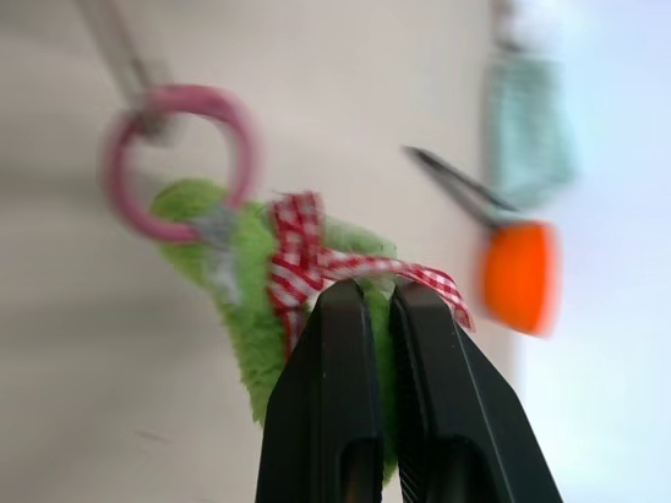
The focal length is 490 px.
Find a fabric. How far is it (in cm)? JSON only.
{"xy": [530, 164], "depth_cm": 50.5}
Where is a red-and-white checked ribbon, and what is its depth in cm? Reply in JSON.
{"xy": [301, 263], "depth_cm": 9.6}
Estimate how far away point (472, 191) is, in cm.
43.0
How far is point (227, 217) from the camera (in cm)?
9.8
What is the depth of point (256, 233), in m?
0.098
